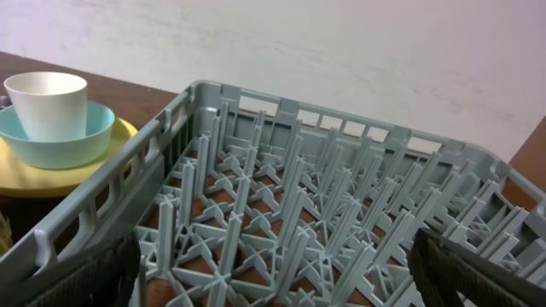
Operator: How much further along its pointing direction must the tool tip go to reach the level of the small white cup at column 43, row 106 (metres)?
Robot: 0.218 m
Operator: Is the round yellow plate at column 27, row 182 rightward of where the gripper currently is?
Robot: no
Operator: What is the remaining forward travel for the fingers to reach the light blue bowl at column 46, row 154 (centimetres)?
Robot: 19.9 cm
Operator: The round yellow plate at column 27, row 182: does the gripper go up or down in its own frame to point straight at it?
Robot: down
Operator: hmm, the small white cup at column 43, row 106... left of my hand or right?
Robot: left
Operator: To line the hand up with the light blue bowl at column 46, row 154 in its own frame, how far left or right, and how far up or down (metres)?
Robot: left 0.248 m; down 0.056 m
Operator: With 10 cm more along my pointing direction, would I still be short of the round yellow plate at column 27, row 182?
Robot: yes
